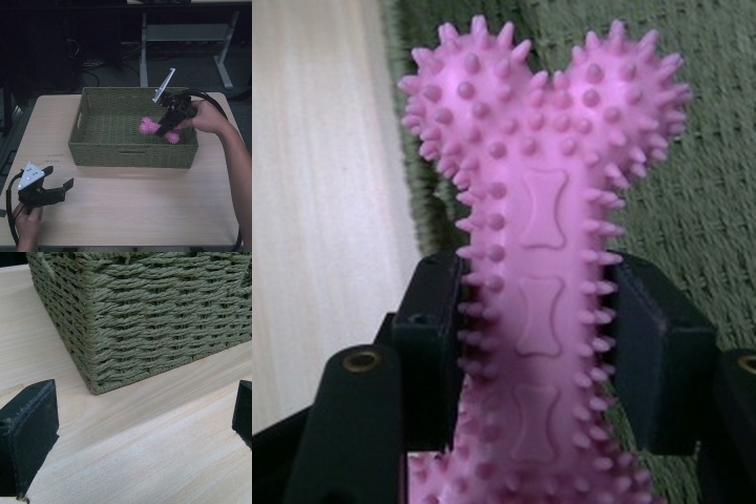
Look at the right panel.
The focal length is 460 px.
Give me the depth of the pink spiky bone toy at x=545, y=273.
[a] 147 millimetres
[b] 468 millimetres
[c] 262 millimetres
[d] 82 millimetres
d
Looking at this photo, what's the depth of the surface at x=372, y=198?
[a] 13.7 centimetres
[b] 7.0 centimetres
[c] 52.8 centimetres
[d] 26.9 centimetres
d
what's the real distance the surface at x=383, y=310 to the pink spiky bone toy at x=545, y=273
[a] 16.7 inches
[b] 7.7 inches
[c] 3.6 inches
b
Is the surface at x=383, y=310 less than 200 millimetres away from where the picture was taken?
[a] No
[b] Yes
a
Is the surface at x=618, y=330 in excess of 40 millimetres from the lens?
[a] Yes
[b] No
a
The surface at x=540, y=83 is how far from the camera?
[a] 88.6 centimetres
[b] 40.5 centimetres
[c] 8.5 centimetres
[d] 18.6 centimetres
c
